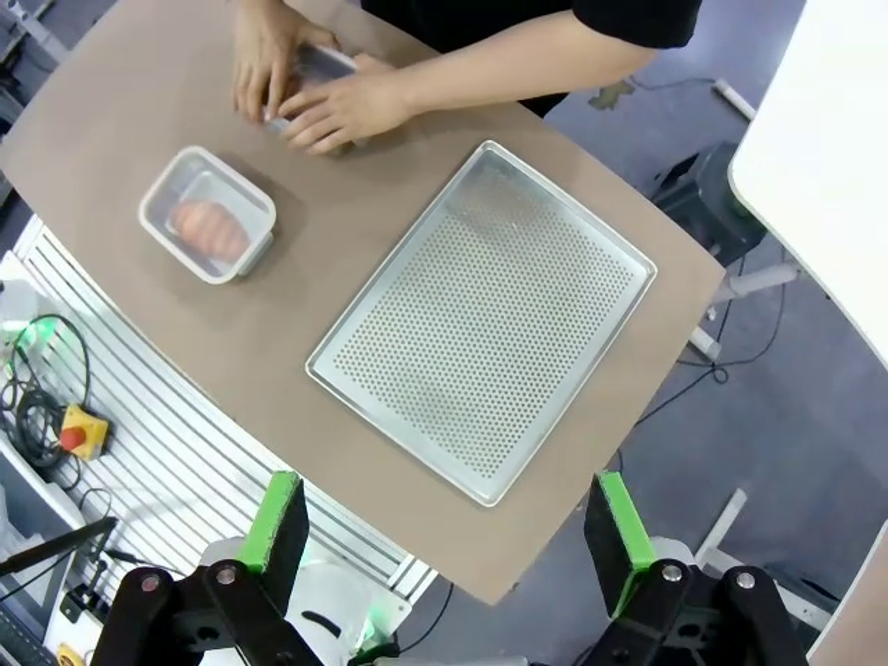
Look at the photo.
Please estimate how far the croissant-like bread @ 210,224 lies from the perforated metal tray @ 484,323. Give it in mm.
391mm
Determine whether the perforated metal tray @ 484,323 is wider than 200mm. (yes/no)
yes
